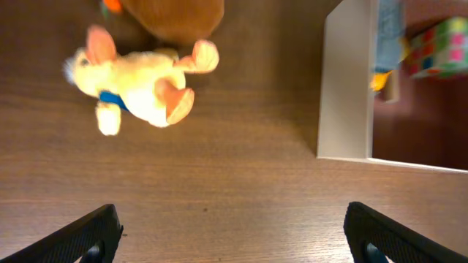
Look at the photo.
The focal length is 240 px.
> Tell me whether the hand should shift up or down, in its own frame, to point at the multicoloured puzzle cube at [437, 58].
up
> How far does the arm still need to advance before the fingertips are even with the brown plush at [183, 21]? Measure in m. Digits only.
0.210
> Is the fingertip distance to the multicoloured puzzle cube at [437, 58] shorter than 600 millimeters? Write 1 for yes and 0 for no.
1
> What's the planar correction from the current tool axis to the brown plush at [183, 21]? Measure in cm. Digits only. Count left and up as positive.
(+5.5, +6.7)
